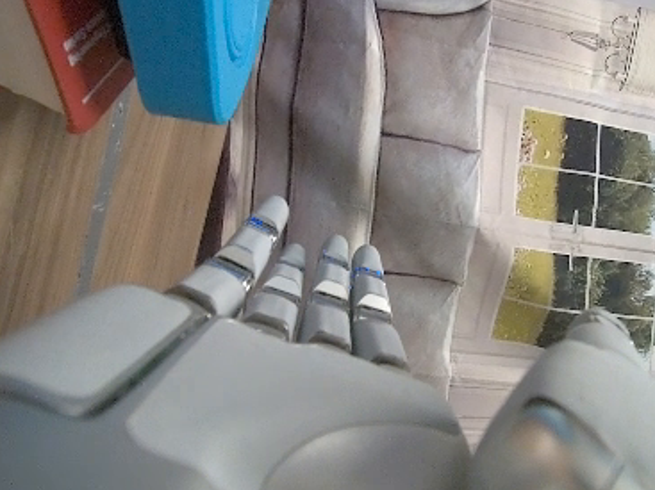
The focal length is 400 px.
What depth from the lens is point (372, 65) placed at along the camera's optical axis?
1.793 ft

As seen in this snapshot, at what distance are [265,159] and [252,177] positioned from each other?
1.14 inches

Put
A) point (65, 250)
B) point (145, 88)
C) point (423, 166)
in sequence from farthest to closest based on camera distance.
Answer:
point (423, 166)
point (65, 250)
point (145, 88)

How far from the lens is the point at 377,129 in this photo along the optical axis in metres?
0.547

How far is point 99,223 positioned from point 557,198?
0.561 metres

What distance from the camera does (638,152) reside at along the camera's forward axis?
553 mm

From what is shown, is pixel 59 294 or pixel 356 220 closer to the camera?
pixel 59 294

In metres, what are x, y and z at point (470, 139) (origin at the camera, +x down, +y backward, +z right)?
(-0.142, -0.552, 0.208)

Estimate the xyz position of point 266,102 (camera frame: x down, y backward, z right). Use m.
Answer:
(-0.179, -0.569, -0.077)

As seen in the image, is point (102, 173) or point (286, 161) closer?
point (102, 173)

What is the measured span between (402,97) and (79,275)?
0.421m

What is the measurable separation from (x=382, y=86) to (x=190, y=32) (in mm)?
424

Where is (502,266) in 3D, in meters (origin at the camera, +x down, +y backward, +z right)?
(0.029, -0.553, 0.261)

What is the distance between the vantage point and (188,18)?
160mm

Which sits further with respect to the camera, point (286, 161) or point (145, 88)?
point (286, 161)

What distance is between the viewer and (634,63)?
1.808ft

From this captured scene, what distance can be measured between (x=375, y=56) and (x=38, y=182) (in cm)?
42.9

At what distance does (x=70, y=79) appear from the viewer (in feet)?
0.595

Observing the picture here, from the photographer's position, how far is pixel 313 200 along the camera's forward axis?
592mm

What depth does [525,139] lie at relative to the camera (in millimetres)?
556

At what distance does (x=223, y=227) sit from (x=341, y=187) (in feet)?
0.566

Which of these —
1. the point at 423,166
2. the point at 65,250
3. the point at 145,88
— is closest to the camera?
the point at 145,88

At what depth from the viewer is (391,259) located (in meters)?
0.603
